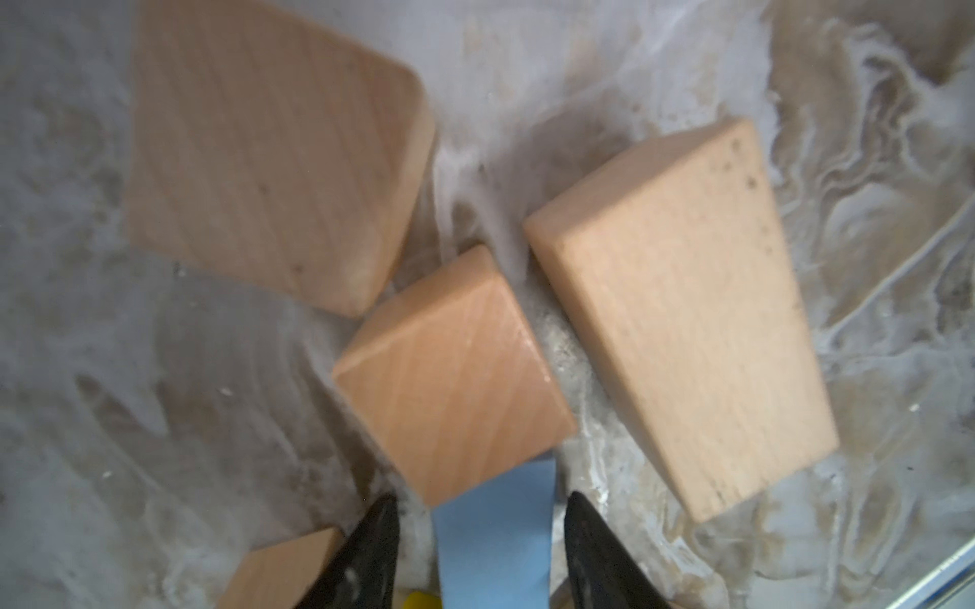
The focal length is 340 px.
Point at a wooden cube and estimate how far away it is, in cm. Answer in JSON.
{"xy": [448, 385], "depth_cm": 5.1}
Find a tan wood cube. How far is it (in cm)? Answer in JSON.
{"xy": [282, 142], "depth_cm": 3.9}
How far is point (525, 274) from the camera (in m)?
0.077
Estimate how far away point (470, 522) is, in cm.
7.7
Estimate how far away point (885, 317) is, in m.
0.088
